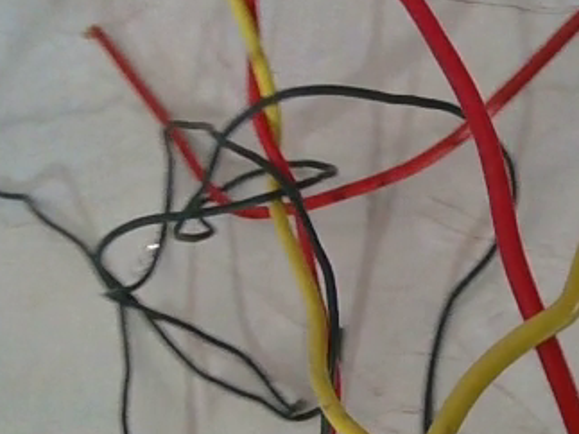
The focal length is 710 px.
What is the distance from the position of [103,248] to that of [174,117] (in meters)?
0.043

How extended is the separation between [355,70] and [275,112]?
24mm

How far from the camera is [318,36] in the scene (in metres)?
0.188

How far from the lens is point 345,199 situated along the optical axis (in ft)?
0.561

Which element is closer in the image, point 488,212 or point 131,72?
point 488,212

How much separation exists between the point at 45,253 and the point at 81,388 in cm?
4.5

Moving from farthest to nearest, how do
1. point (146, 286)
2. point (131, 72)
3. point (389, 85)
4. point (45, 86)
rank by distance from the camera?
point (45, 86)
point (131, 72)
point (146, 286)
point (389, 85)

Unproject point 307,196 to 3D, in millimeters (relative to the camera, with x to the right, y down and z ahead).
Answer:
(5, -5, 177)

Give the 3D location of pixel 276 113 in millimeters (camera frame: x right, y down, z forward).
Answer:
(-3, -27, 188)

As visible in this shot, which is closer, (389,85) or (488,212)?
(488,212)

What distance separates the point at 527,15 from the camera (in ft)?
0.513

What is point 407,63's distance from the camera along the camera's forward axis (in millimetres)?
171

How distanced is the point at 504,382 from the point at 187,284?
0.090 m

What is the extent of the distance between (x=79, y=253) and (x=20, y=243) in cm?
2.7

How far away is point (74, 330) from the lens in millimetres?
210

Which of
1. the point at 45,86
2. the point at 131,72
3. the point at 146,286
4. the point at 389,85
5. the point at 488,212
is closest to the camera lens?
the point at 488,212

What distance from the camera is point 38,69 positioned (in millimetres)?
250

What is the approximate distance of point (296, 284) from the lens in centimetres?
17.2

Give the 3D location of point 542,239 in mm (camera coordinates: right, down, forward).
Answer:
(53, 5, 142)

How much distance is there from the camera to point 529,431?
0.134m

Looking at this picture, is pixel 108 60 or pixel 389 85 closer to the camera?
pixel 389 85

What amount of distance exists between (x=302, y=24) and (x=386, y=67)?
31 mm

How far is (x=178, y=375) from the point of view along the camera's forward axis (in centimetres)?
18.6
